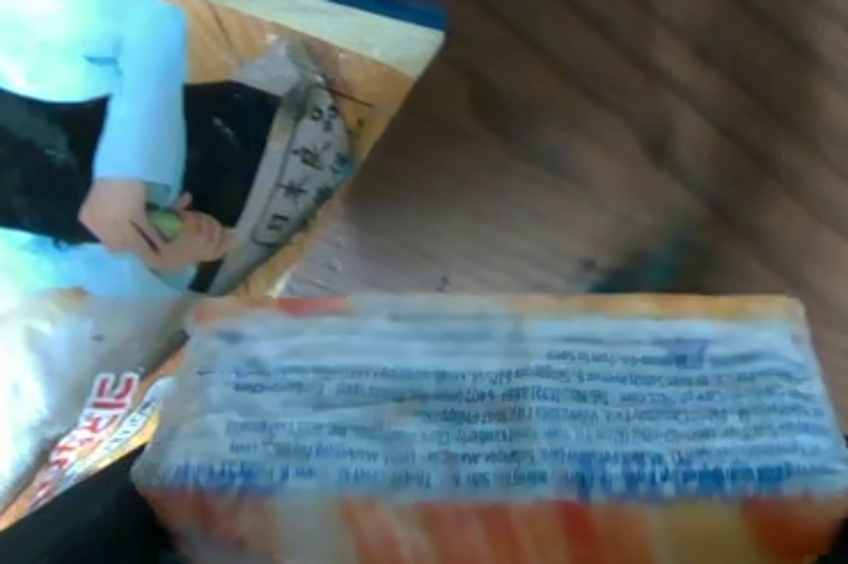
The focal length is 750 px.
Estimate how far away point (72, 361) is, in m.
0.105
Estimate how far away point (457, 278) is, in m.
0.180
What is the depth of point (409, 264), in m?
0.176
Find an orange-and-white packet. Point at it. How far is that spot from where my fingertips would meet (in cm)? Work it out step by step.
Where the fingertips would meet: at (491, 462), depth ≈ 9.5 cm
Orange-and-white packet: at (493, 416), depth ≈ 7.4 cm
Forward = object depth - fingertip depth = 7.4 - 9.5 = -2.1 cm
Right of the fingertips ≈ 0.0 cm
Down from the fingertips ≈ -1.2 cm
Distance = √(forward² + right² + down²) = √((-2.1)² + 0.0² + (-1.2)²) = 2.4 cm
